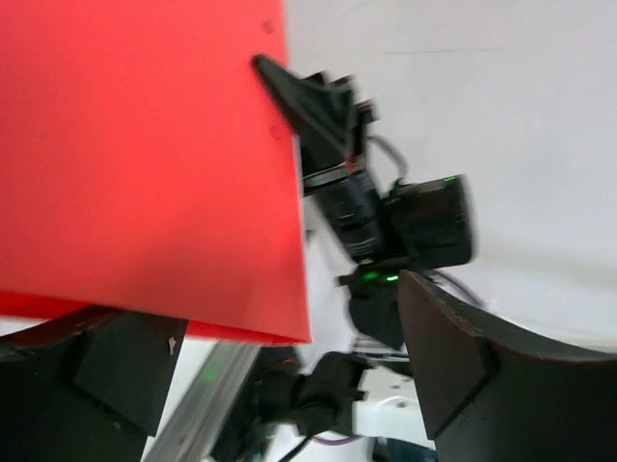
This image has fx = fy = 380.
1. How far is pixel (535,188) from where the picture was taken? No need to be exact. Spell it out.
fifty-one centimetres
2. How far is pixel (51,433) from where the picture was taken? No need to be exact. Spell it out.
seven centimetres
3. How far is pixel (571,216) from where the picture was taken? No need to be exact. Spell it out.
fifty-one centimetres
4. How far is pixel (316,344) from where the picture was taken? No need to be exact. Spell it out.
sixty-four centimetres
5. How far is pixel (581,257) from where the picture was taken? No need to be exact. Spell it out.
fifty-four centimetres
